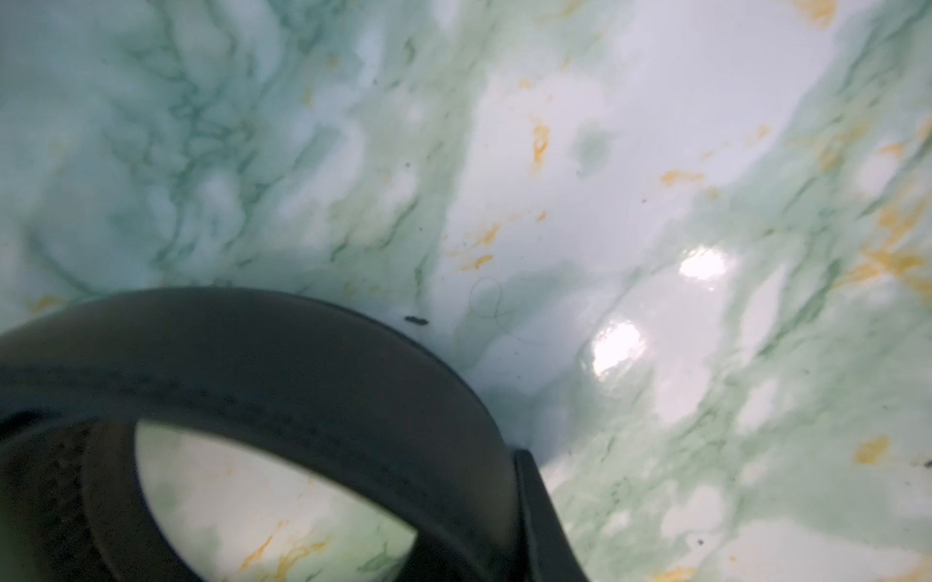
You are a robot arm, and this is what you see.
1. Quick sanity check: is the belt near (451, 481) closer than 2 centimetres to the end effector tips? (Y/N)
N
